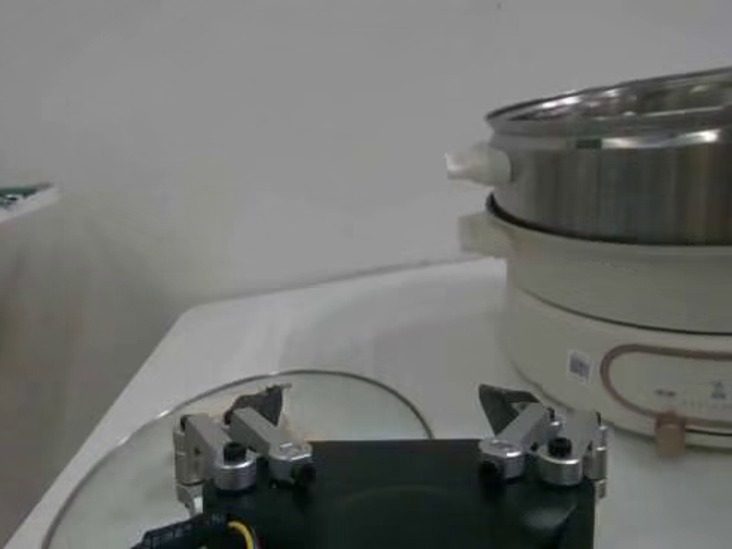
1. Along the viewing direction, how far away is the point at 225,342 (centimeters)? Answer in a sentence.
The depth of the point at 225,342 is 59.4 centimeters.
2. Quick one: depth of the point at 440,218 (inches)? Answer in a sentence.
The z-distance from the camera to the point at 440,218 is 27.8 inches.
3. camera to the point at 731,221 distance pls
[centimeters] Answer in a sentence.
Relative to the camera, the point at 731,221 sits at a depth of 25.8 centimeters.
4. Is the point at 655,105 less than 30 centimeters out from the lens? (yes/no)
No.
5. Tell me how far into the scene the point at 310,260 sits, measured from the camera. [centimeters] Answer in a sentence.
In this image, the depth of the point at 310,260 is roughly 72.3 centimeters.
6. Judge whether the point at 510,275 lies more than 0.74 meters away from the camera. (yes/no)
No.
